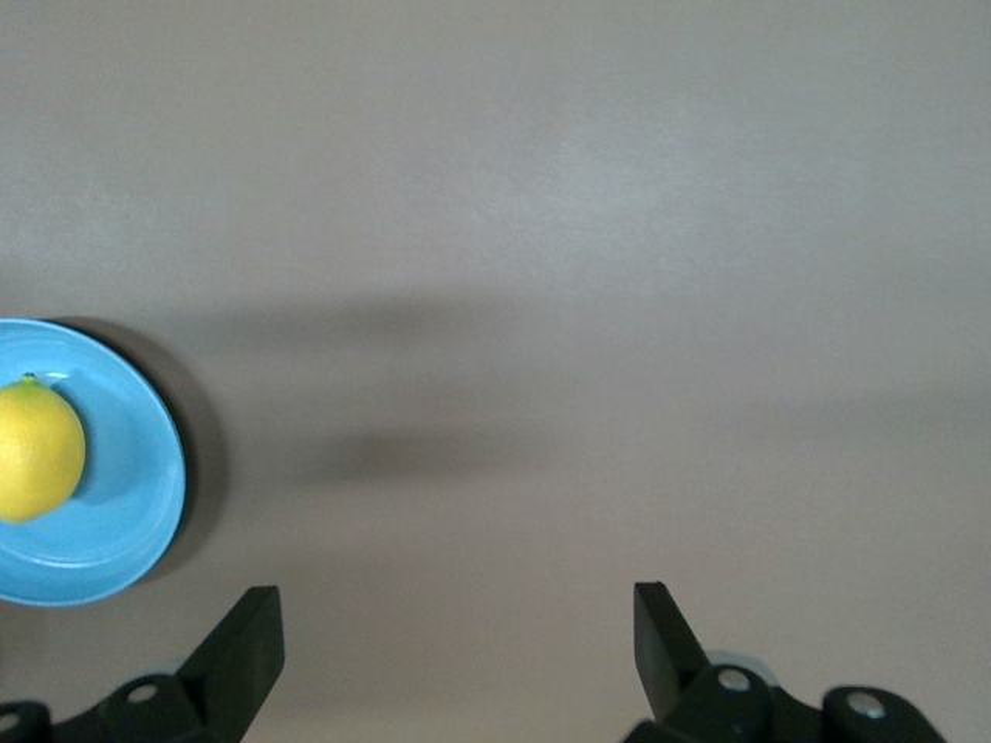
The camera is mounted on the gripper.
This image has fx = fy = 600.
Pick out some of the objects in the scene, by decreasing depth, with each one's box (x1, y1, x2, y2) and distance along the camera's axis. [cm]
- blue plate: [0, 319, 186, 607], 41.4 cm
- yellow lemon: [0, 375, 85, 523], 36.1 cm

